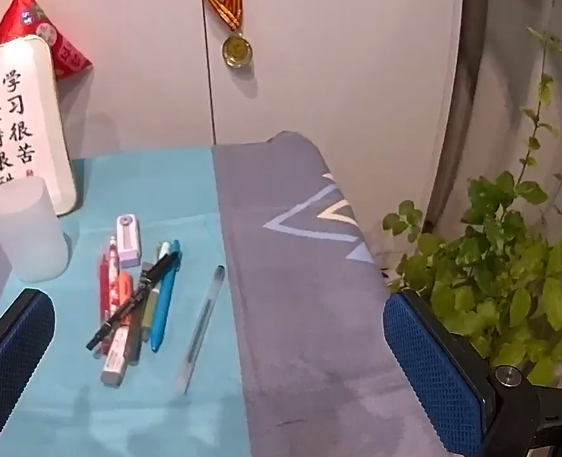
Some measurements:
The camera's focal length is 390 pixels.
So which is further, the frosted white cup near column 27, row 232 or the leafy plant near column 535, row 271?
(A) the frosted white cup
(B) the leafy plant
B

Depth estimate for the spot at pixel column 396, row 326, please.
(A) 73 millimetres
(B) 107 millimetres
B

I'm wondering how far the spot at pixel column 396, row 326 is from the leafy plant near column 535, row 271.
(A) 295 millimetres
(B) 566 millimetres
B

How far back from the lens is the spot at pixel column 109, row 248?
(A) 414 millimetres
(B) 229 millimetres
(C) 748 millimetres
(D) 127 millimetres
A

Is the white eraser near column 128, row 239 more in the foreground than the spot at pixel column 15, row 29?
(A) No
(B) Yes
B

